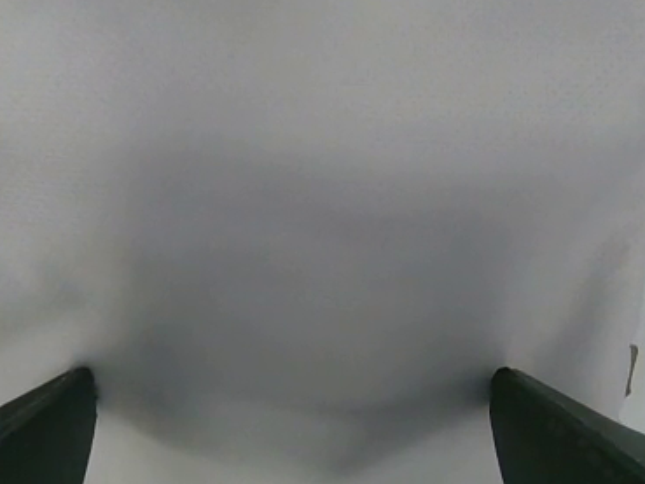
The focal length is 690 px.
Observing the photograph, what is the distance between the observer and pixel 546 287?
0.485 ft

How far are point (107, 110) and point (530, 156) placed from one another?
8.0 centimetres

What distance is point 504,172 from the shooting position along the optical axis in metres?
0.14

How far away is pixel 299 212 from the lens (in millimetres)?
137

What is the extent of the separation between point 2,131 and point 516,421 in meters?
0.11

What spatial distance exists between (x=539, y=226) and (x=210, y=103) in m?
0.07

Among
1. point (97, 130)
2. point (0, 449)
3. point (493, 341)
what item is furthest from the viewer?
point (493, 341)

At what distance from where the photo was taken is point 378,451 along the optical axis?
161 mm

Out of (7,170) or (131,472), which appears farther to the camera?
(131,472)

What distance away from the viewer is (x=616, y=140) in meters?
0.14

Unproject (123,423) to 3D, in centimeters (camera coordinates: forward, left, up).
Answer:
(15.3, 4.6, -4.2)

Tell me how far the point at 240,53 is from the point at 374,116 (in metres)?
0.03

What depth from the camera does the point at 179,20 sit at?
0.12 metres

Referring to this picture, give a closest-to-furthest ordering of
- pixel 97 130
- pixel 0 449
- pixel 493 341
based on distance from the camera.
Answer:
pixel 0 449 → pixel 97 130 → pixel 493 341

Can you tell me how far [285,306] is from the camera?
14.5 centimetres

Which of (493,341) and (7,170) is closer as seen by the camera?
(7,170)

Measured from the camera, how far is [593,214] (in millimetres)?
142

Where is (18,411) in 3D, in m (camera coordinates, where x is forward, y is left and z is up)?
(0.110, 0.051, -0.028)

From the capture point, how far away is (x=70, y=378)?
0.13 meters

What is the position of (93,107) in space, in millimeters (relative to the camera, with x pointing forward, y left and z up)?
(126, 42, 24)

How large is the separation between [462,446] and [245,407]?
53 mm

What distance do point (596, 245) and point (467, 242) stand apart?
0.03 meters

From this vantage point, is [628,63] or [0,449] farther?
[628,63]
